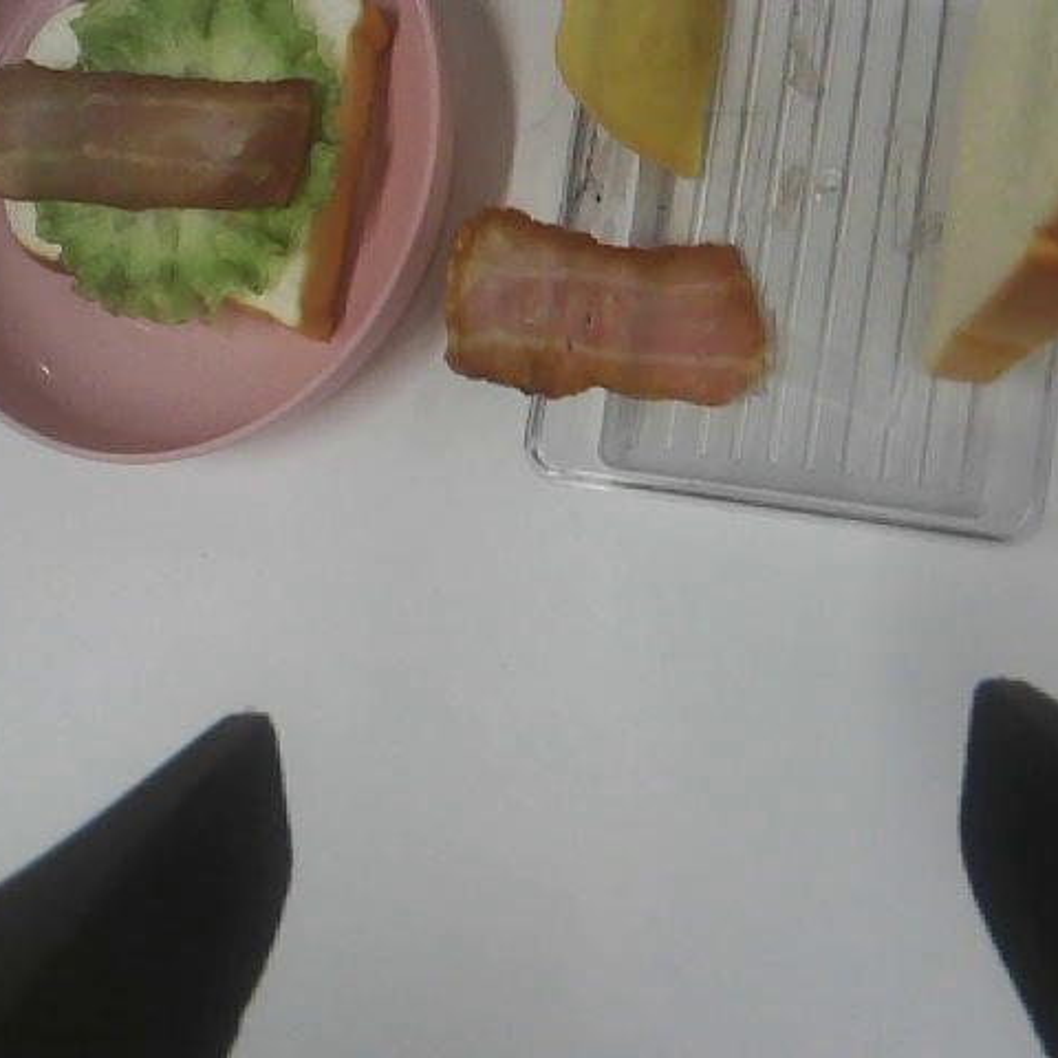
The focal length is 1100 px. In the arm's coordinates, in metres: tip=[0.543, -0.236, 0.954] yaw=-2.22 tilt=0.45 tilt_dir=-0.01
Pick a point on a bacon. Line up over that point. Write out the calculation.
Bacon: at (556, 314)
Spot straight below the gripper: (788, 591)
Offset right in the picture ≈ -0.055 m
Offset up in the picture ≈ 0.075 m
Picture right, in the arm's axes = (cos(yaw), sin(yaw)) = (cos(-2.22), sin(-2.22)) = (-0.605, -0.797)
Picture up, in the arm's axes = (-sin(yaw), cos(yaw)) = (0.797, -0.605)
Move = offset right × picture right + offset up × picture up = -0.055 × (-0.605, -0.797) + 0.075 × (0.797, -0.605) = (0.093, -0.002) m
Target = tip + move = (0.543, -0.236) + (0.093, -0.002) = (0.636, -0.238) m
Distance to move = √(0.093² + (-0.002)²) = 0.093 m
Lined up before moving (within 0.02 m)? 0.093 ≥ 0.02, so no
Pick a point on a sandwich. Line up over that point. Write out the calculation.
Sandwich: at (214, 203)
Spot straight below the gripper: (788, 591)
Offset right in the picture ≈ -0.178 m
Offset up in the picture ≈ 0.119 m
Picture right, in the arm's axes = (cos(yaw), sin(yaw)) = (cos(-2.22), sin(-2.22)) = (-0.605, -0.797)
Picture up, in the arm's axes = (-sin(yaw), cos(yaw)) = (0.797, -0.605)
Move = offset right × picture right + offset up × picture up = -0.178 × (-0.605, -0.797) + 0.119 × (0.797, -0.605) = (0.203, 0.070) m
Target = tip + move = (0.543, -0.236) + (0.203, 0.070) = (0.746, -0.166) m
Distance to move = √(0.203² + 0.070²) = 0.215 m
Lined up before moving (within 0.02 m)? 0.215 ≥ 0.02, so no
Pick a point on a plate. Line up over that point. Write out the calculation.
Plate: at (98, 384)
Spot straight below the gripper: (788, 591)
Offset right in the picture ≈ -0.237 m
Offset up in the picture ≈ 0.065 m
Picture right, in the arm's axes = (cos(yaw), sin(yaw)) = (cos(-2.22), sin(-2.22)) = (-0.605, -0.797)
Picture up, in the arm's axes = (-sin(yaw), cos(yaw)) = (0.797, -0.605)
Move = offset right × picture right + offset up × picture up = -0.237 × (-0.605, -0.797) + 0.065 × (0.797, -0.605) = (0.195, 0.150) m
Target = tip + move = (0.543, -0.236) + (0.195, 0.150) = (0.738, -0.086) m
Distance to move = √(0.195² + 0.150²) = 0.246 m
Lined up before moving (within 0.02 m)? 0.246 ≥ 0.02, so no
